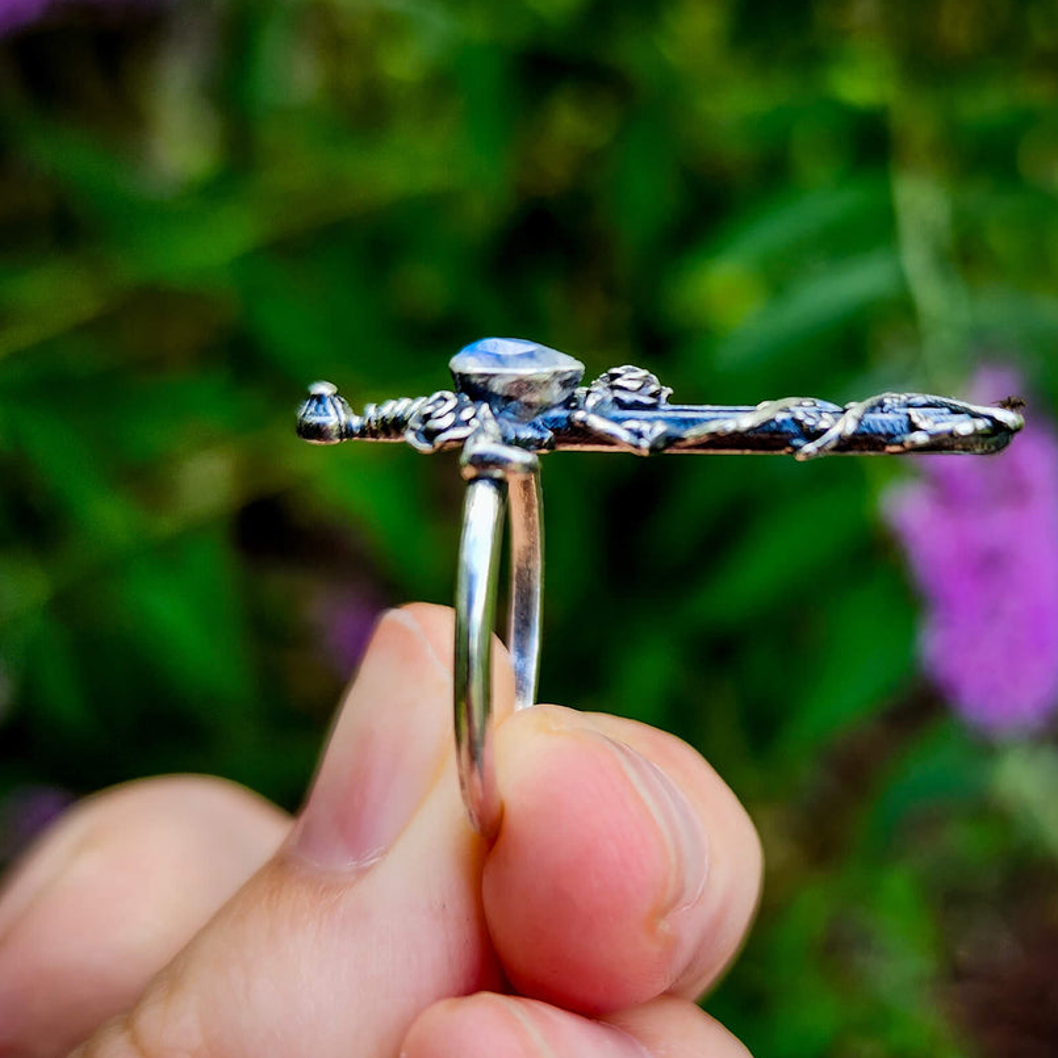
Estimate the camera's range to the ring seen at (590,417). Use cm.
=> 12
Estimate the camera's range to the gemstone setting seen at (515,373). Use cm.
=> 12
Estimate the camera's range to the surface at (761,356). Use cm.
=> 17
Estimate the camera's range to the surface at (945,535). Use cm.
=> 17
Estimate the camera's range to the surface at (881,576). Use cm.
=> 18
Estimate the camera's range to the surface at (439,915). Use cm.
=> 12
